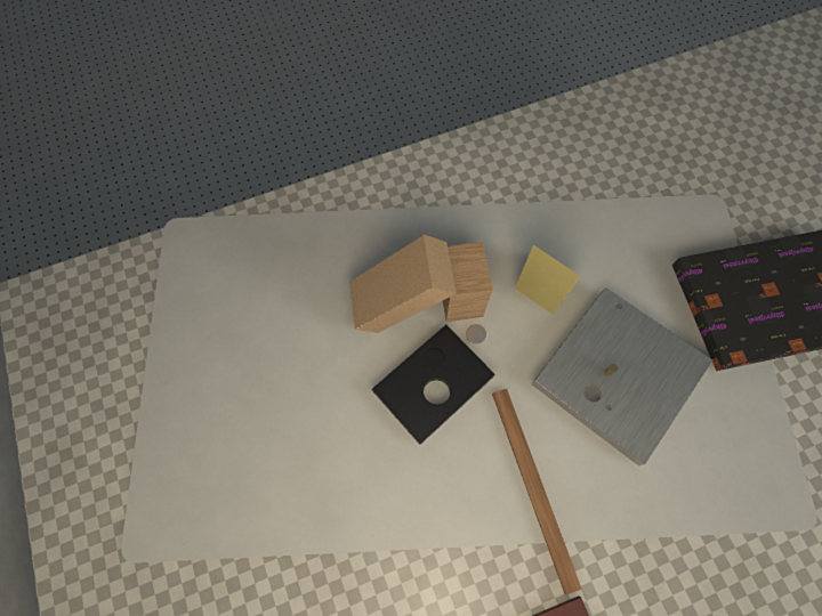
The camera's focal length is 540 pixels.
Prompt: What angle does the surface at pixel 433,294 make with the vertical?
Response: About 1 degree

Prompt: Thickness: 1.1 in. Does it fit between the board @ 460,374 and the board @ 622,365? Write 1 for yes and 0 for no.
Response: 1

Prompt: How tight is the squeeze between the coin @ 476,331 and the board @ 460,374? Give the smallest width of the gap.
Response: About 0.3 in

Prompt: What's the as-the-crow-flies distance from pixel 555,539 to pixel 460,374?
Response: About 7.3 in

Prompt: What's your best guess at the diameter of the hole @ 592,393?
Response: About 0.7 in

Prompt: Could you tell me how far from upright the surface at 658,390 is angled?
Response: About 90 degrees

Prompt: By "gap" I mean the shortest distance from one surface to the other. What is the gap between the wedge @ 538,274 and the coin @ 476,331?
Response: About 2.5 in

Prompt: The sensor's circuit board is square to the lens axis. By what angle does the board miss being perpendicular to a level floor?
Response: About 69 degrees

